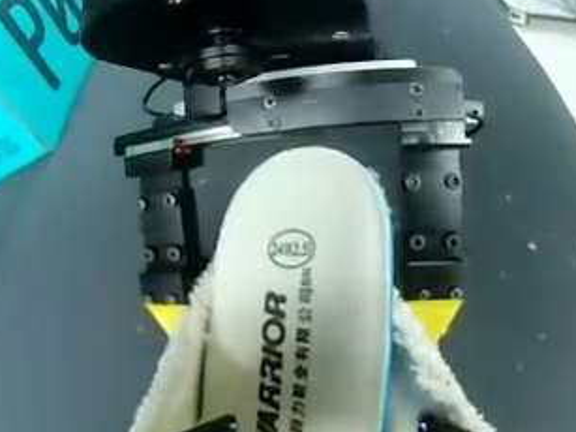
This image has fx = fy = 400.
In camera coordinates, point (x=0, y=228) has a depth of 10.4 inches.
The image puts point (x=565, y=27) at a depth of 52.2 inches.
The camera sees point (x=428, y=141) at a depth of 4.7 inches.
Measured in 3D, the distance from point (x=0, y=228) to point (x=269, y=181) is 10.2 inches.
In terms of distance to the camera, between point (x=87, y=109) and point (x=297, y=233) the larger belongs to point (x=87, y=109).
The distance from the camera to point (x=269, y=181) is 5.6 inches.
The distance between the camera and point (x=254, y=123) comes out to 5.0 inches.
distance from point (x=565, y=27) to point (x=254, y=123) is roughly 75.6 inches
